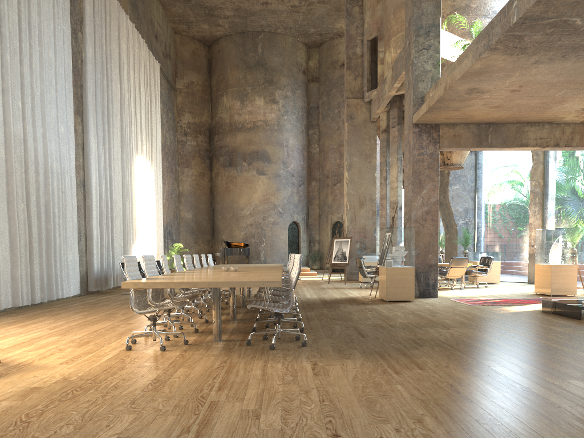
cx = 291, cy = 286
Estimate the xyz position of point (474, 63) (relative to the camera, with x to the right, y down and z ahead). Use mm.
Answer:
(2725, -3346, 7495)

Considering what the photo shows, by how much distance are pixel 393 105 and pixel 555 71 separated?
31.6 ft

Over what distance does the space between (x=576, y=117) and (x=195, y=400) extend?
10660 mm

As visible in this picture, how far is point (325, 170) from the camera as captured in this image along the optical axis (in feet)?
84.1

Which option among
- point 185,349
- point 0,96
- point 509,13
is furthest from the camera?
point 0,96

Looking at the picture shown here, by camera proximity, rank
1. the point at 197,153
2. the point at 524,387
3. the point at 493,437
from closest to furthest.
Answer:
the point at 493,437 < the point at 524,387 < the point at 197,153

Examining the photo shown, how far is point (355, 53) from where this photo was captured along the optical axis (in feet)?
58.3

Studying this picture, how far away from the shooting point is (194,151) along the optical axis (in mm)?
24875

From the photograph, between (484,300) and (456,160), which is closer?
(484,300)

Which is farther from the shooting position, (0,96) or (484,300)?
(484,300)

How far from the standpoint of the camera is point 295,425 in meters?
3.03

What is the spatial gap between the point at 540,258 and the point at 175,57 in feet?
159

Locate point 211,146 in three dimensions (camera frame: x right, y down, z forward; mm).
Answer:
(-4179, -7245, 25952)

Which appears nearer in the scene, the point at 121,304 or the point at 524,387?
the point at 524,387

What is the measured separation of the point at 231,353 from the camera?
5189 mm

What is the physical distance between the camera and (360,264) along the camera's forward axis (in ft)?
46.4

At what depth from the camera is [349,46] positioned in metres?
17.8

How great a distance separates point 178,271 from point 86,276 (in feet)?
19.8

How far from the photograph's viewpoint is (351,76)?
17.8 metres

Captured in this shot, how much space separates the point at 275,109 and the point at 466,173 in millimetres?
10668

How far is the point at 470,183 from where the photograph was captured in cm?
1756

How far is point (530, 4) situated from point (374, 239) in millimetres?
12484

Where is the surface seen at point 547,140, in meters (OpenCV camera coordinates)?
(5.65, -3.24, 11.10)
